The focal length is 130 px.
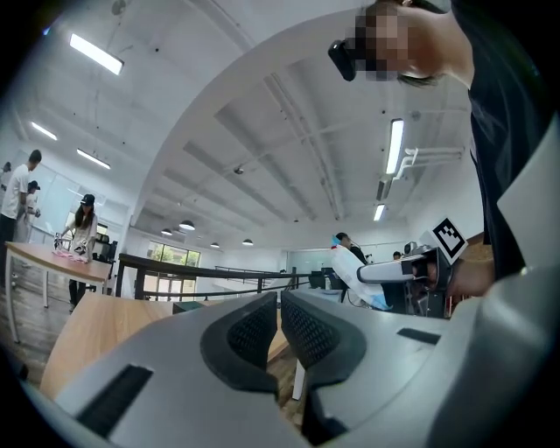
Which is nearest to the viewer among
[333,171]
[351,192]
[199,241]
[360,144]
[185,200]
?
[360,144]

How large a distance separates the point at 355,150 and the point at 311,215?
12.687ft

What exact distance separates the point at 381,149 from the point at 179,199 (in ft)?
23.466

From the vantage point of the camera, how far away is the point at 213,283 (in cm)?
673.7

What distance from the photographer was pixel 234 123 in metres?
2.270

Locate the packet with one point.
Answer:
(349, 267)

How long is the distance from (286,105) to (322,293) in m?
3.109

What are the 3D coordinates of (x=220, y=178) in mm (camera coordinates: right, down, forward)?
(-1974, -1552, 4071)

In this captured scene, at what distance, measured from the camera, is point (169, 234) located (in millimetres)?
5489

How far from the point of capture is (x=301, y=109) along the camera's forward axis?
71.11 inches

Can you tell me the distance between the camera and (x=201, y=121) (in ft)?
2.979

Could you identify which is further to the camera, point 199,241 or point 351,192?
point 199,241

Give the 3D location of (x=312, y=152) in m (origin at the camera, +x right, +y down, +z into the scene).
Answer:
(0.685, -1.536, 2.550)

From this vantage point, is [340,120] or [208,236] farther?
[208,236]

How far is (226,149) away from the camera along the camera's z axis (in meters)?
2.990

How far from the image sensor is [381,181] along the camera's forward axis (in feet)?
8.077

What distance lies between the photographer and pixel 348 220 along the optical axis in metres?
5.857

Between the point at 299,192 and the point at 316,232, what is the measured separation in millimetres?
2547
